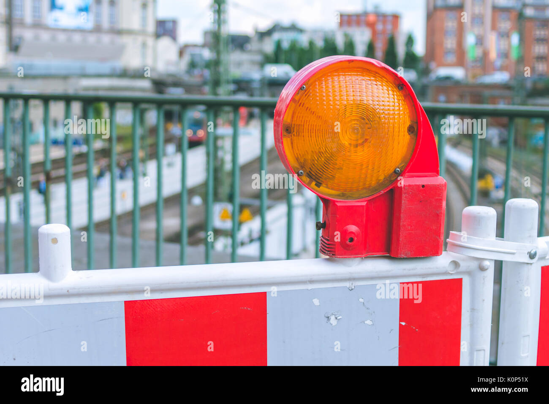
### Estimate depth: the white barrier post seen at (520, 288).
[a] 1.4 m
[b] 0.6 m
[a] 1.4 m

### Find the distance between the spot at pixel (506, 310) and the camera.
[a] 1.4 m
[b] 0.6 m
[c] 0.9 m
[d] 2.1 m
[a] 1.4 m

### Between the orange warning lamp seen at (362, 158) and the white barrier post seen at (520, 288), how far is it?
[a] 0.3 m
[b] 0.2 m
[a] 0.3 m

